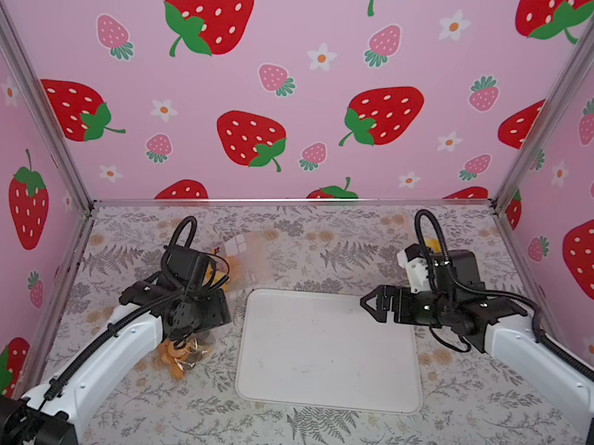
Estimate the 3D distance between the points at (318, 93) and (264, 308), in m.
0.52
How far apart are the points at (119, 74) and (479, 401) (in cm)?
103.5
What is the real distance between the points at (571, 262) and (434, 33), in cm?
59.4
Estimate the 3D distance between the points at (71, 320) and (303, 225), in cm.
62.2
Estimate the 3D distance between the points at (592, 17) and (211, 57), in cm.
78.6
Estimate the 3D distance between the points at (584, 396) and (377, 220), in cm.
78.0
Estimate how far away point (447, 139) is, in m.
1.12
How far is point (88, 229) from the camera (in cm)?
119.6
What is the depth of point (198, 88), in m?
1.01
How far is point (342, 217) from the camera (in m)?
1.21
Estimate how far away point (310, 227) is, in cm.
119.0
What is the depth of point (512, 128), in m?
1.10
